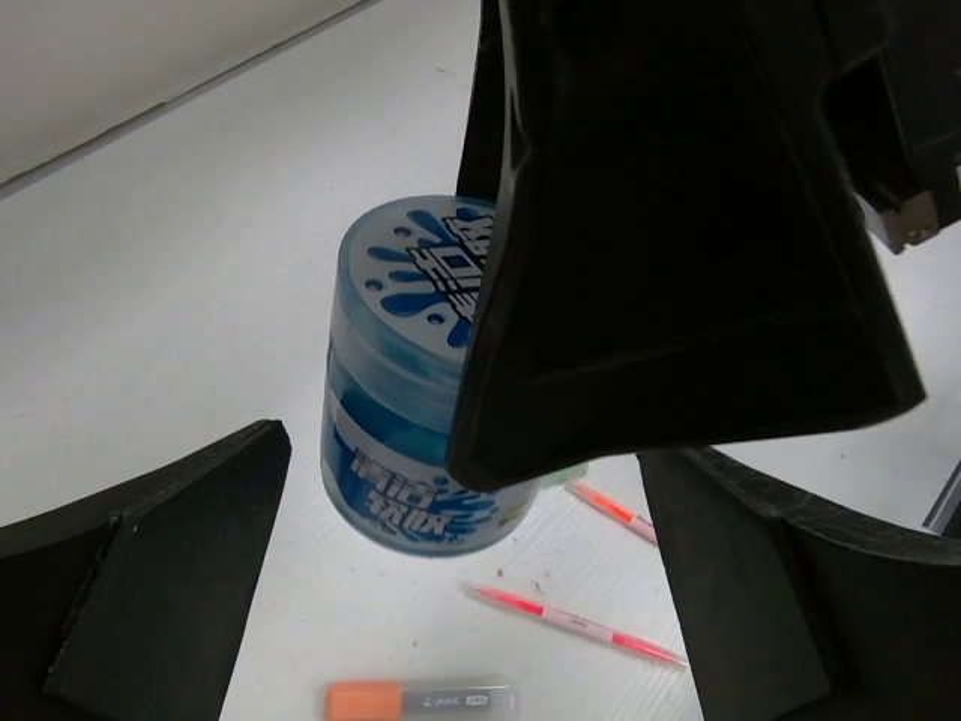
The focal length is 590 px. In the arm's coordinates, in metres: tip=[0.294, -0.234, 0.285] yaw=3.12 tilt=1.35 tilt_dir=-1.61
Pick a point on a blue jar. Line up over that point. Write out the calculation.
Blue jar: pixel (412, 259)
Where the gripper would land: (461, 432)
Error right in the picture ≈ -0.012 m
Error up in the picture ≈ 0.023 m
Picture right, in the arm's axes = (cos(yaw), sin(yaw)) = (cos(3.12), sin(3.12)) = (-1.000, 0.022)
Picture up, in the arm's axes = (-sin(yaw), cos(yaw)) = (-0.022, -1.000)
Move = error right × picture right + error up × picture up = -0.012 × (-1.000, 0.022) + 0.023 × (-0.022, -1.000) = (0.011, -0.023) m
New position = tip + move = (0.294, -0.234) + (0.011, -0.023) = (0.305, -0.257) m
Length of the move = √(0.011² + (-0.023)²) = 0.025 m
Already lined up (within 0.02 m)? 0.025 ≥ 0.02, so no
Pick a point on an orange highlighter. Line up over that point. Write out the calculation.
Orange highlighter: pixel (445, 699)
Where the gripper would land: (461, 432)
Error right in the picture ≈ 0.005 m (as if seen from straight overhead; perspective puts the point's pixel left of the landing spot)
Error up in the picture ≈ -0.074 m
Picture right, in the arm's axes = (cos(yaw), sin(yaw)) = (cos(3.12), sin(3.12)) = (-1.000, 0.022)
Picture up, in the arm's axes = (-sin(yaw), cos(yaw)) = (-0.022, -1.000)
Move = error right × picture right + error up × picture up = 0.005 × (-1.000, 0.022) + (-0.074) × (-0.022, -1.000) = (-0.003, 0.074) m
New position = tip + move = (0.294, -0.234) + (-0.003, 0.074) = (0.291, -0.160) m
Length of the move = √((-0.003)² + 0.074²) = 0.074 m
Already lined up (within 0.02 m)? 0.074 ≥ 0.02, so no
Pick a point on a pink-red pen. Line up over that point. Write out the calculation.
Pink-red pen: pixel (548, 615)
Where the gripper would land: (461, 432)
Error right in the picture ≈ 0.071 m
Error up in the picture ≈ -0.025 m
Picture right, in the arm's axes = (cos(yaw), sin(yaw)) = (cos(3.12), sin(3.12)) = (-1.000, 0.022)
Picture up, in the arm's axes = (-sin(yaw), cos(yaw)) = (-0.022, -1.000)
Move = error right × picture right + error up × picture up = 0.071 × (-1.000, 0.022) + (-0.025) × (-0.022, -1.000) = (-0.070, 0.027) m
New position = tip + move = (0.294, -0.234) + (-0.070, 0.027) = (0.224, -0.207) m
Length of the move = √((-0.070)² + 0.027²) = 0.075 m
Already lined up (within 0.02 m)? 0.075 ≥ 0.02, so no
